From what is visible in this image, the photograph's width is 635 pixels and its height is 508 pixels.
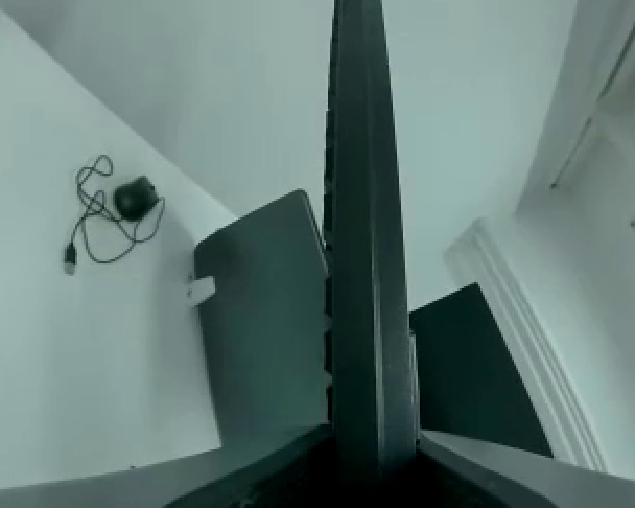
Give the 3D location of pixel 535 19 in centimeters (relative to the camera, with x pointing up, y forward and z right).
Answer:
(122.0, 115.5, 103.9)

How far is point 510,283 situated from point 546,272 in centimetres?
43.2

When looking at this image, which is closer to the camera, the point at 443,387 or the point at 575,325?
the point at 443,387

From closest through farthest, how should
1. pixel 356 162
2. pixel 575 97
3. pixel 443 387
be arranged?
1. pixel 356 162
2. pixel 443 387
3. pixel 575 97

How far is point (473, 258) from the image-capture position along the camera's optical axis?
326.4 centimetres

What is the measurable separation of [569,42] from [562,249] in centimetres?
221.7

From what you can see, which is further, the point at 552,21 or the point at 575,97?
the point at 575,97

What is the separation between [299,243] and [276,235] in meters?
0.050

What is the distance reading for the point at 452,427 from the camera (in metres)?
0.436

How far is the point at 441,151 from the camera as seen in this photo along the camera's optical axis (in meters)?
1.920

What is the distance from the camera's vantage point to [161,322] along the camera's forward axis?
0.472 meters

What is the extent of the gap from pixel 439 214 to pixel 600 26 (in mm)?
1893

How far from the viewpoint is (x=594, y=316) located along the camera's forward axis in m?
2.375

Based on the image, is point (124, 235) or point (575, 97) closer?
point (124, 235)

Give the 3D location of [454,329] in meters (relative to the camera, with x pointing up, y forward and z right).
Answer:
(-0.127, 0.486, 0.227)

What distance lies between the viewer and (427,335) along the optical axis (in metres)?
0.504

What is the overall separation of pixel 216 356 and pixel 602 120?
332.7 centimetres

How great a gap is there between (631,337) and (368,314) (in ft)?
12.283

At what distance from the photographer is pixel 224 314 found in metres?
0.523

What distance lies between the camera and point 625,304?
223.7cm

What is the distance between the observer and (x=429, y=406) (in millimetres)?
464

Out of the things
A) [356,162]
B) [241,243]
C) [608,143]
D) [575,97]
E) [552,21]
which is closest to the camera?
[356,162]

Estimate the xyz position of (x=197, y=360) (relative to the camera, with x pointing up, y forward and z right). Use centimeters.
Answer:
(-17.3, 50.6, -20.3)
